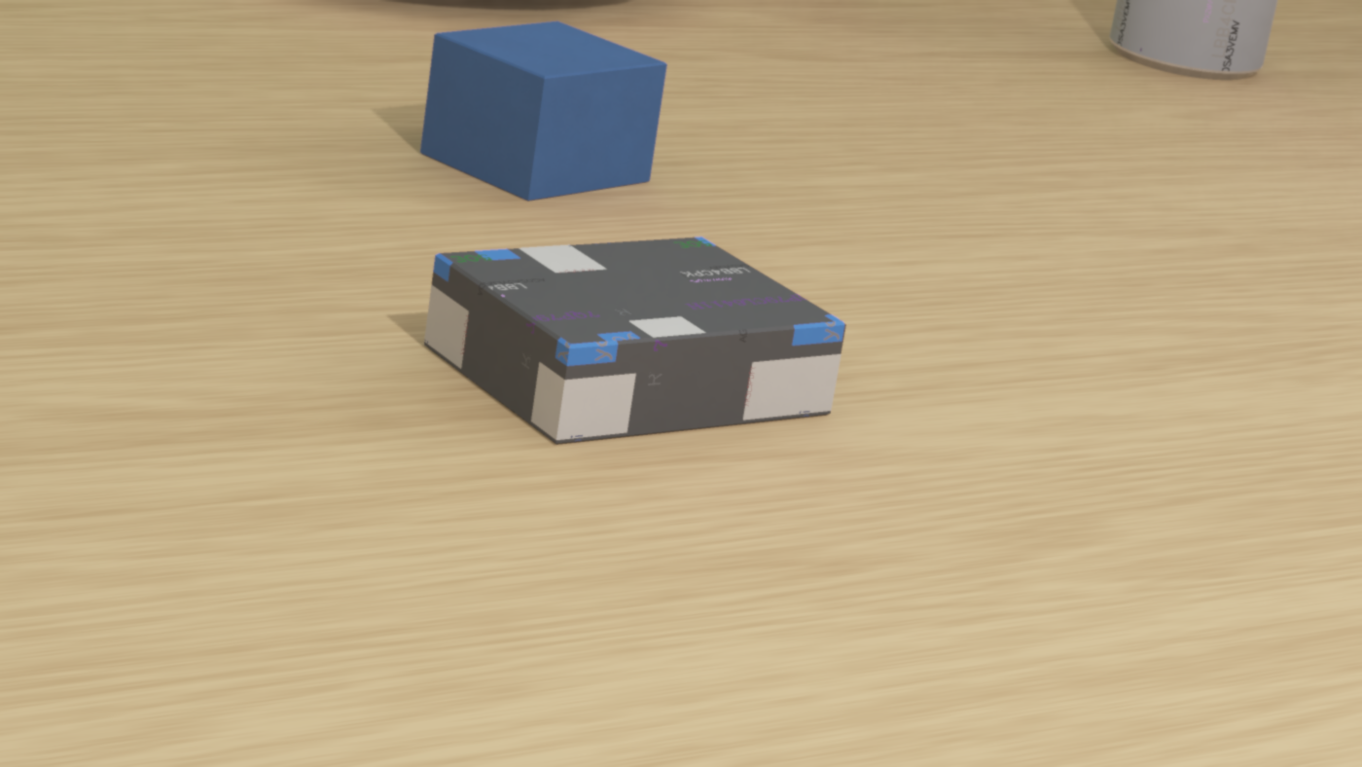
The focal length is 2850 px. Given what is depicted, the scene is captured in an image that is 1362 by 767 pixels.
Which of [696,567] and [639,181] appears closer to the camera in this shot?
[696,567]

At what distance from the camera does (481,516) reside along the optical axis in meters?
0.663

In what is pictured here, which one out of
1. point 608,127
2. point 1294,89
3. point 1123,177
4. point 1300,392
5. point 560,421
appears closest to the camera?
point 560,421

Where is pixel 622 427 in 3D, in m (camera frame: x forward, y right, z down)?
(0.719, -0.015, 0.011)

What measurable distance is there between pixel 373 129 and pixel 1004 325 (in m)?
0.229

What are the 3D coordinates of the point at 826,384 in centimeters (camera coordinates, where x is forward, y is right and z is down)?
(75.2, 3.8, 0.0)

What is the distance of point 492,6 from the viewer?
113.0 cm

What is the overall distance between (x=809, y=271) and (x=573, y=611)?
27.1 cm

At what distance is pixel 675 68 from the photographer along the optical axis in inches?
42.54

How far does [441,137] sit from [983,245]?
0.178 meters

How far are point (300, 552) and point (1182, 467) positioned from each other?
255 millimetres

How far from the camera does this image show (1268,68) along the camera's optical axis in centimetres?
123.2

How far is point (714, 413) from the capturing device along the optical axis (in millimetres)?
734

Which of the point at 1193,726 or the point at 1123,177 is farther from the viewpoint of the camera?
the point at 1123,177

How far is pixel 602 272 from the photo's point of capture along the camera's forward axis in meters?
0.757

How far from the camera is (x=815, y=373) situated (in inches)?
29.48

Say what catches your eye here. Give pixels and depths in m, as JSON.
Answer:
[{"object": "box", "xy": [631, 338], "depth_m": 0.712}]

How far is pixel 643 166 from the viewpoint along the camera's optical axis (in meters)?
0.930
